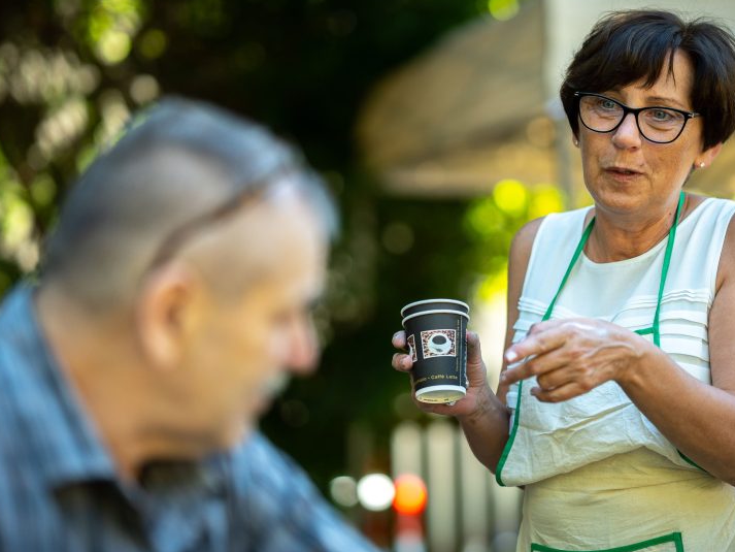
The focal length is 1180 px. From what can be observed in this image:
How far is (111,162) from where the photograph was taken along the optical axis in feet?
4.35

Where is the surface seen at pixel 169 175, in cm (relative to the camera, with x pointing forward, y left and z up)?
(130, 22, 11)

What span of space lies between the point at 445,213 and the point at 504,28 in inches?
103

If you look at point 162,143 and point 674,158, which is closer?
point 162,143

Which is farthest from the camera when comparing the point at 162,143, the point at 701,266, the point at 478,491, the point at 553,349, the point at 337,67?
the point at 478,491

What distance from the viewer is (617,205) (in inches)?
96.4

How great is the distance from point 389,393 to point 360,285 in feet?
2.34

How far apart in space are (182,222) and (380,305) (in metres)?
6.35

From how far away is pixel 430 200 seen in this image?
7.99m

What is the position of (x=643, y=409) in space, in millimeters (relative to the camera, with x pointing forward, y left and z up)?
(2106, -496, -239)

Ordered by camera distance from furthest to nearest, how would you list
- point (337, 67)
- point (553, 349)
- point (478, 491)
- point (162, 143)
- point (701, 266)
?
point (478, 491) → point (337, 67) → point (701, 266) → point (553, 349) → point (162, 143)

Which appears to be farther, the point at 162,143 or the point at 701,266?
the point at 701,266

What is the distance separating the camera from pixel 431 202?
7993 mm

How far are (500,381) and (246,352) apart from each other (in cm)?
107

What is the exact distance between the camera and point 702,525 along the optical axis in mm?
2278

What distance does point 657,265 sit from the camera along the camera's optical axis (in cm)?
244

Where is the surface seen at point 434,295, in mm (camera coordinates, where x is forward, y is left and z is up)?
(7712, -440, -129)

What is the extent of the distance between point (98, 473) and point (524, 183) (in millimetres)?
6030

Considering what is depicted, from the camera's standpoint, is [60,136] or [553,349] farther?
[60,136]

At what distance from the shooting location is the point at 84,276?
130cm

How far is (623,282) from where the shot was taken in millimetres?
2473

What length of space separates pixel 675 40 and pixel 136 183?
152 cm

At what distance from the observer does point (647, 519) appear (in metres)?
2.29
